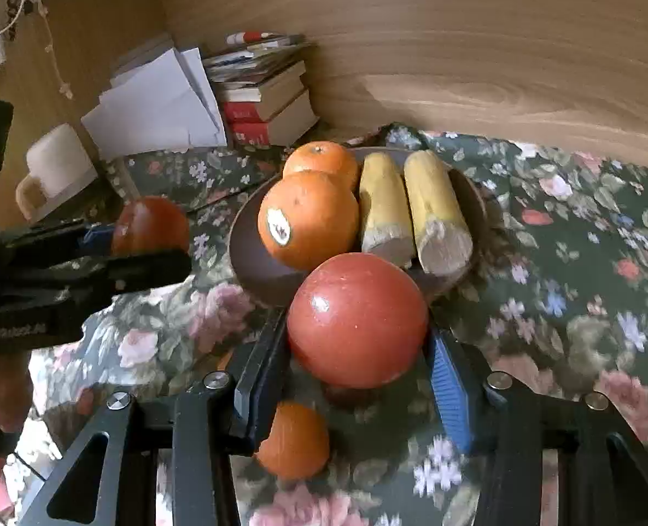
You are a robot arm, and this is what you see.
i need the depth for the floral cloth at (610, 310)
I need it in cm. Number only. 15.9
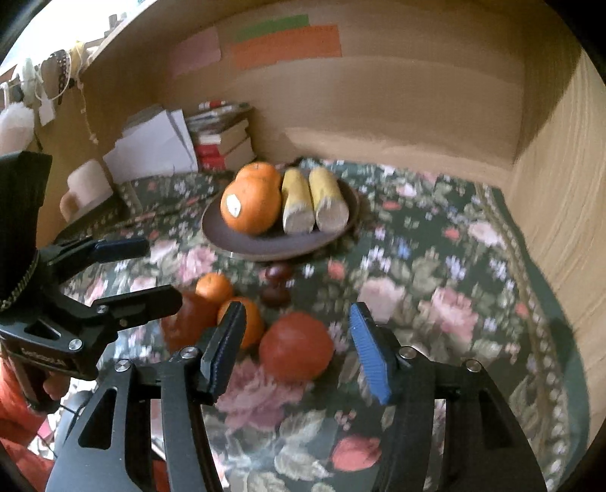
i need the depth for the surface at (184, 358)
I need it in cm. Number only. 7.2
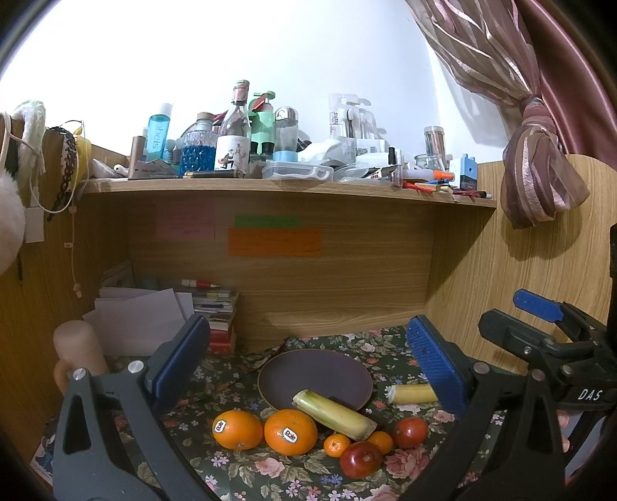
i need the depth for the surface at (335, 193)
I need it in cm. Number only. 30.4
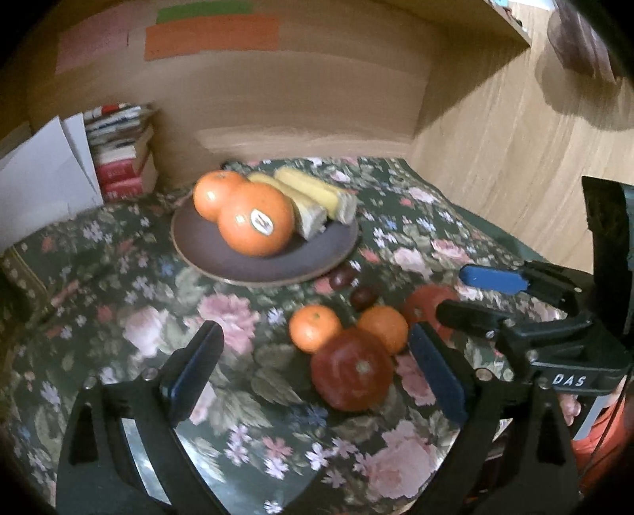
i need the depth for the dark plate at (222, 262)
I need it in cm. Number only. 20.3
